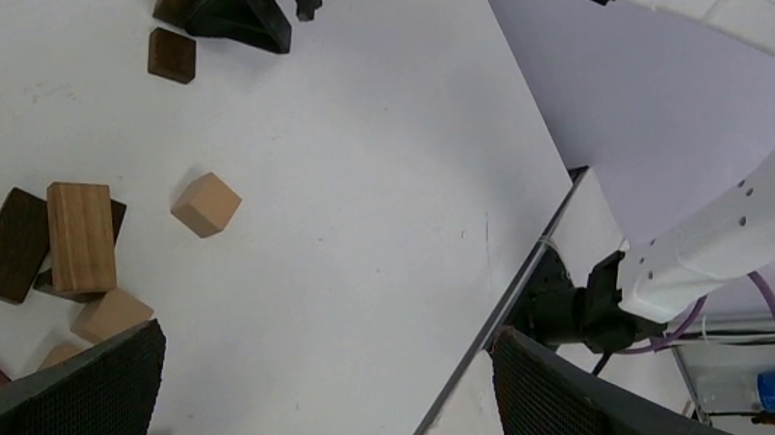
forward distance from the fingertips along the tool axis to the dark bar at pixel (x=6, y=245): 4.8 inches.
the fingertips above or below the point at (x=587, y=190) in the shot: Below.
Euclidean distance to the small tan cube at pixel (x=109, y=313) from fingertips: 8.6 inches.
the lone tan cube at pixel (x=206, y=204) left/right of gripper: Left.
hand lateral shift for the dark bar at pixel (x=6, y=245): 7.2 inches left.
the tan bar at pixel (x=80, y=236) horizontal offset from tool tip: 5.5 inches left.
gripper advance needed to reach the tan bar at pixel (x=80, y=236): 4.9 inches.
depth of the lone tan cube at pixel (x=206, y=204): 14.8 inches.
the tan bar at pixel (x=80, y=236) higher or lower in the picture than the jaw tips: Higher.
